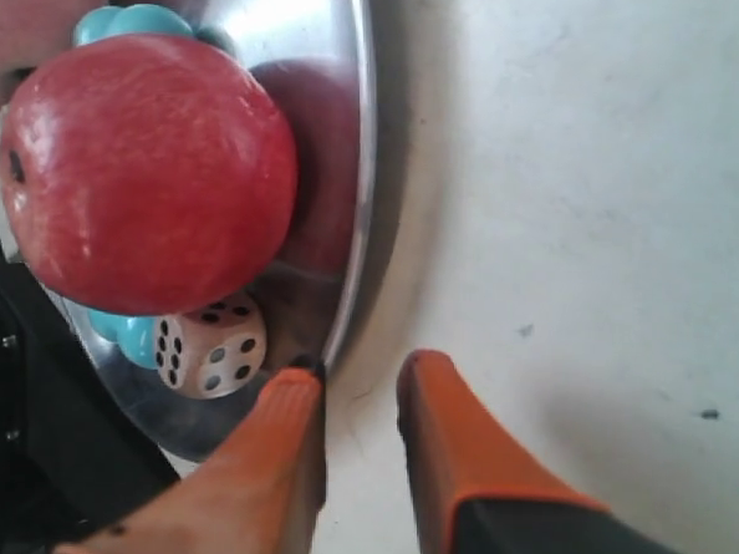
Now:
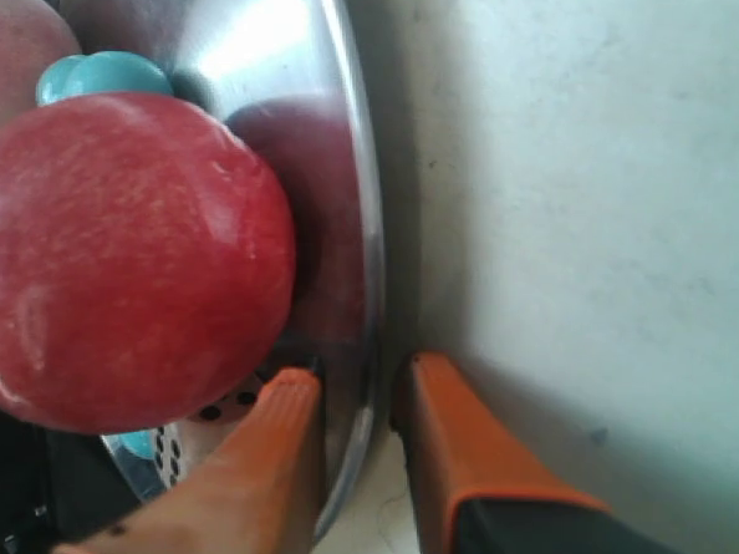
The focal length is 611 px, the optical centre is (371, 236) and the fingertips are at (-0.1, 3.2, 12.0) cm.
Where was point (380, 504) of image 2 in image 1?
[348, 400]
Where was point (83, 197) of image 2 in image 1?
[143, 109]
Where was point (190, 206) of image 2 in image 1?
[223, 127]
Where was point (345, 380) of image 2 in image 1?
[323, 306]
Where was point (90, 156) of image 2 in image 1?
[149, 78]
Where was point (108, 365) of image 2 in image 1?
[149, 243]
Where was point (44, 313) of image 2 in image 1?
[102, 197]
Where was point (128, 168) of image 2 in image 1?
[178, 91]
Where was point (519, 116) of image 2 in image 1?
[494, 86]
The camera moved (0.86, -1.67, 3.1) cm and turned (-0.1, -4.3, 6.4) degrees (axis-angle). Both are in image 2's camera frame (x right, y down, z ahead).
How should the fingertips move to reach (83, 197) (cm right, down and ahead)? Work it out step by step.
In image 1: (143, 109)
Lens distortion: small
Without the rotation = (143, 109) rotated by (0.1, 4.3, -6.4) degrees = (181, 134)
Shift in x = 181 − 83 = 98 px
Pixels from centre = 181 − 371 = -190 px
Depth = (focal length × move right − pixels from centre × move ahead) / shift = (611 × 0.86 − (-190) × 3.1) / 98 = (525.46 − (-589)) / 98 = 1114.46 / 98 = 11.4 cm
Right of the camera = (x − centre x) × depth / focal length = (83 − 371) × 11.4 / 611 = -5.4 cm
Down from the camera = (y − centre y) × depth / focal length = (197 − 236) × 11.4 / 611 = -0.7 cm
From the fingertips = (right, down, depth) − fingertips = (-5.4, -0.7, 11.4) − (-0.1, 3.2, 12.0) = (-5.3, -3.9, -0.6) cm
Between the fingers? no
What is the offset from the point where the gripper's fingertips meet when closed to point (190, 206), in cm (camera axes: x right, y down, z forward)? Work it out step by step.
In image 1: (223, 127)
Lens distortion: small
Without the rotation = (223, 127) rotated by (0.1, 4.3, -6.4) degrees = (260, 142)
Shift in x = 260 − 190 = 70 px
Pixels from centre = 260 − 371 = -111 px
Depth = (focal length × move right − pixels from centre × move ahead) / shift = (611 × 0.86 − (-111) × 3.1) / 70 = (525.46 − (-344.1)) / 70 = 869.56 / 70 = 12.4 cm
Right of the camera = (x − centre x) × depth / focal length = (190 − 371) × 12.4 / 611 = -3.7 cm
Down from the camera = (y − centre y) × depth / focal length = (206 − 236) × 12.4 / 611 = -0.6 cm
From the fingertips = (right, down, depth) − fingertips = (-3.7, -0.6, 12.4) − (-0.1, 3.2, 12.0) = (-3.6, -3.8, 0.4) cm
Between the fingers? no
